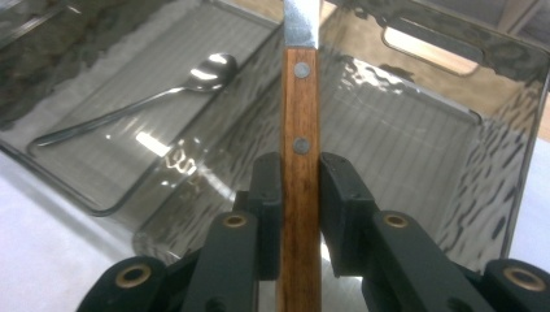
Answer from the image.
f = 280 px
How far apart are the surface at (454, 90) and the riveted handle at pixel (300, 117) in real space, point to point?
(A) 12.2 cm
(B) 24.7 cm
(B)
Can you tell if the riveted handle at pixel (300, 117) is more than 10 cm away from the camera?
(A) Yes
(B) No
(B)
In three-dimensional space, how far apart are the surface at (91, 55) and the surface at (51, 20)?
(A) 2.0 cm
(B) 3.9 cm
(B)
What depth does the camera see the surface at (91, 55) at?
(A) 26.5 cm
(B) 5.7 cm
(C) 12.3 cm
(A)
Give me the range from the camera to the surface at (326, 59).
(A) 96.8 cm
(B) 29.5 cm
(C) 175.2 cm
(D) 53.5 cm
(B)
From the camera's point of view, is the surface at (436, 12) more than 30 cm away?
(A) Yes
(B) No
(B)
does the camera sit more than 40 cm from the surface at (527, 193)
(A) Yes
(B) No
(B)
